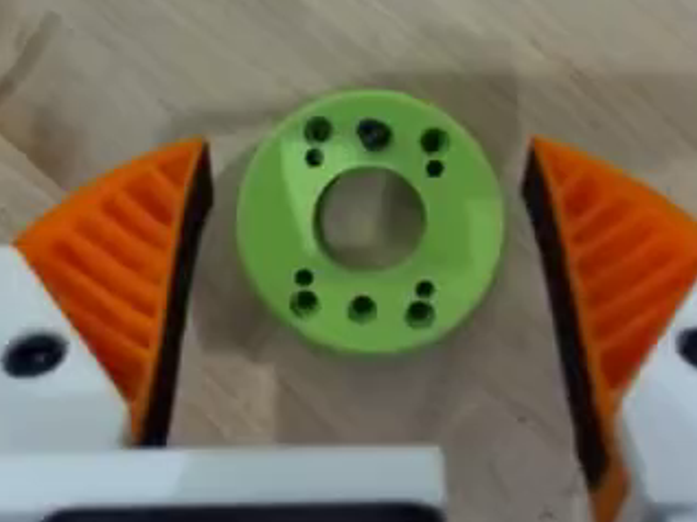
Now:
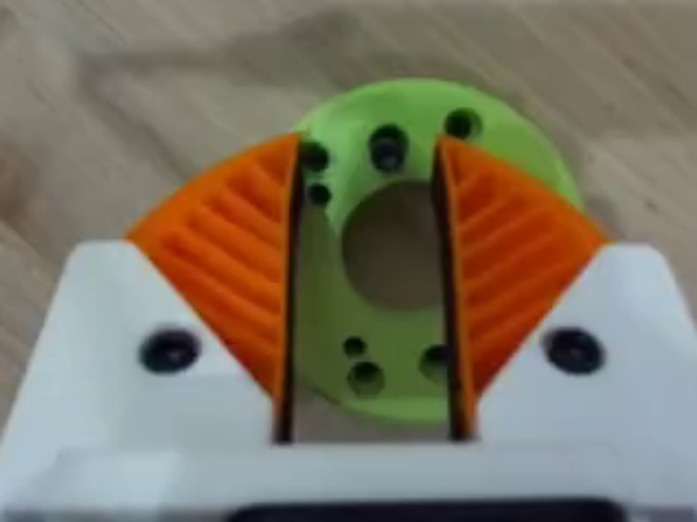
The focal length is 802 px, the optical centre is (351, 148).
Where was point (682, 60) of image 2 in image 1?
[575, 41]
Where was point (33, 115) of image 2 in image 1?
[75, 95]
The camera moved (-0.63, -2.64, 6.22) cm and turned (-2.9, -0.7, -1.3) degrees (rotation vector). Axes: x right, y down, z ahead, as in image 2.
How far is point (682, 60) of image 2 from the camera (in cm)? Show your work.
In image 1: (575, 41)
Lens distortion: small
Corrected for the turn = (575, 41) rotated by (2.9, 0.7, 1.3) degrees = (590, 4)
Disparity in x = 590 - 682 = -92 px
Pixels from centre = 590 - 351 = 239 px
Depth = (focal length * move right - pixels from centre * move ahead) / disparity = (802 * (-0.63) - 239 * 6.22) / (-92) = (-505.26 - 1486.58) / (-92) = -1991.84 / (-92) = 21.7 cm
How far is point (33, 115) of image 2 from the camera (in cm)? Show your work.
In image 1: (75, 95)
Lens distortion: small
Corrected for the turn = (75, 95) rotated by (2.9, 0.7, 1.3) degrees = (86, 48)
Disparity in y = 48 - 115 = -67 px
Pixels from centre = 48 - 148 = -100 px
Depth = (focal length * move down - pixels from centre * move ahead) / disparity = (802 * (-2.64) - (-100) * 6.22) / (-67) = (-2117.28 - (-622)) / (-67) = -1495.28 / (-67) = 22.3 cm
